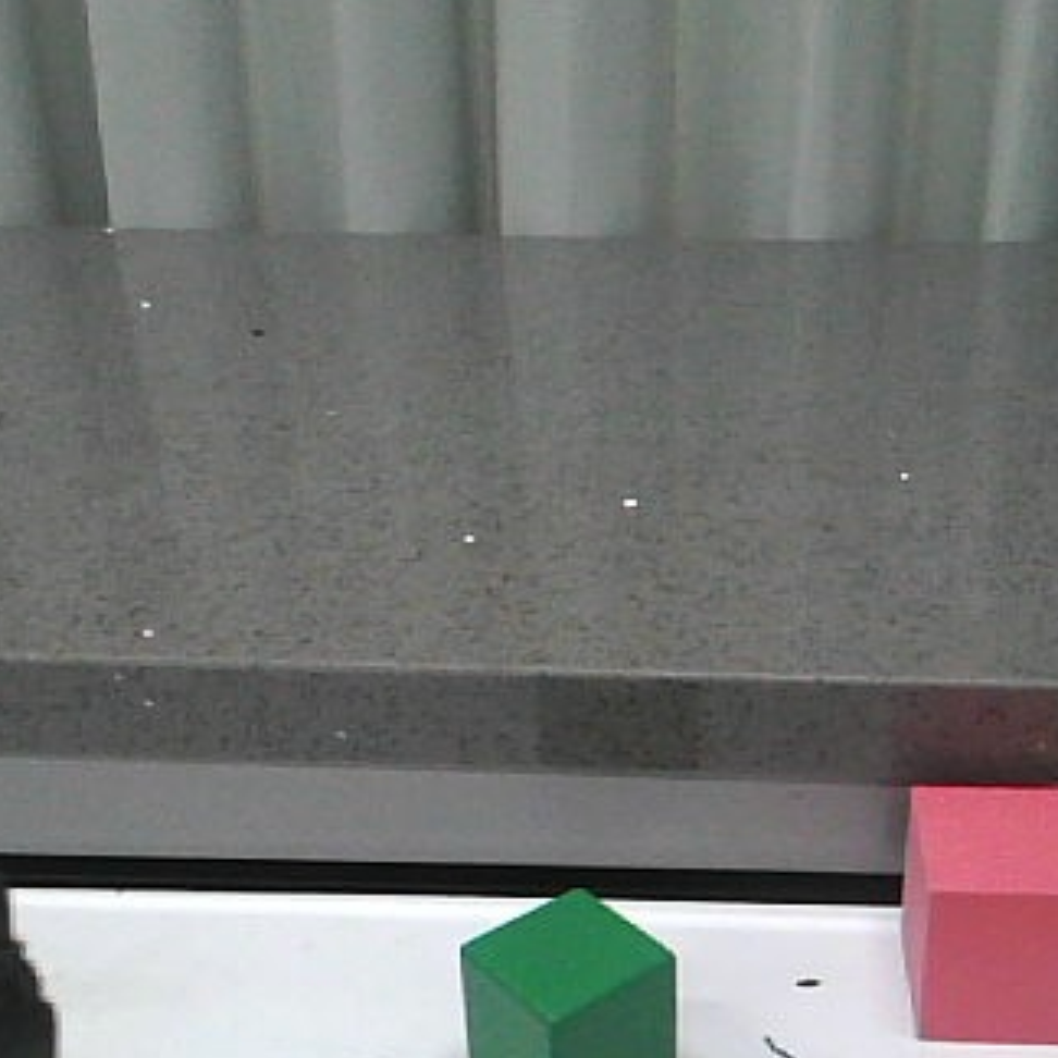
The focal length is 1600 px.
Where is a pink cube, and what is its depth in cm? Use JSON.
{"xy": [1007, 870], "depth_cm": 50.1}
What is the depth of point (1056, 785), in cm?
55.5
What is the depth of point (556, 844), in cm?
58.4
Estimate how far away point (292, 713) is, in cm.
56.2
